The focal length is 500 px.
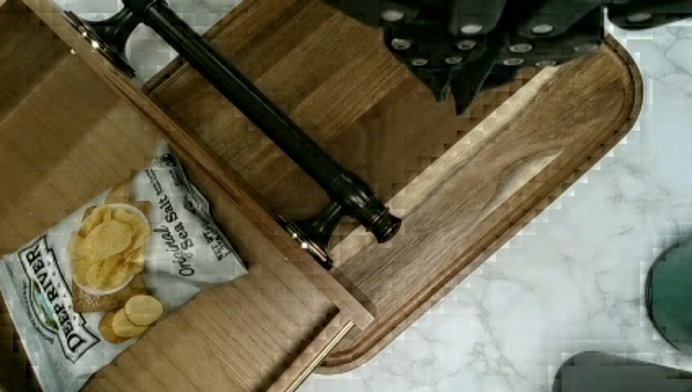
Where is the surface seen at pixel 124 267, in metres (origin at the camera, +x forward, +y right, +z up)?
(0.368, -0.167, -0.056)

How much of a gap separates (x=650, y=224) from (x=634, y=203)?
0.02 metres

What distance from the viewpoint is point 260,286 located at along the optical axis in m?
0.41

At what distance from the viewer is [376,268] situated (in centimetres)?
42.7

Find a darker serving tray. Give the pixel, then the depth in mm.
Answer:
(505, 172), 432 mm

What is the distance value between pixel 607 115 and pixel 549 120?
5.0cm

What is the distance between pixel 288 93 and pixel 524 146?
0.695ft

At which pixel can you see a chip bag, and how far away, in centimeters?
(105, 270), 36.9 centimeters

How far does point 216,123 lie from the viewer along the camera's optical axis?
446 millimetres

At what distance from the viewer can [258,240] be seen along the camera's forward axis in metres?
0.41

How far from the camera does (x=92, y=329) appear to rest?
0.37 meters

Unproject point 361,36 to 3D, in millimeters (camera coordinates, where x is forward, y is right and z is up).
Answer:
(452, 7, 138)

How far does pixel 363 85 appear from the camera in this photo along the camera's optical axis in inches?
17.59

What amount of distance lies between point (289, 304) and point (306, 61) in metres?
0.21

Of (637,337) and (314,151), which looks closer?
(314,151)

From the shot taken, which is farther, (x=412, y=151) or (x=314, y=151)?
(x=412, y=151)

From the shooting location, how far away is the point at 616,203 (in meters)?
0.44

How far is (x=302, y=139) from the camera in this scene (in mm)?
375
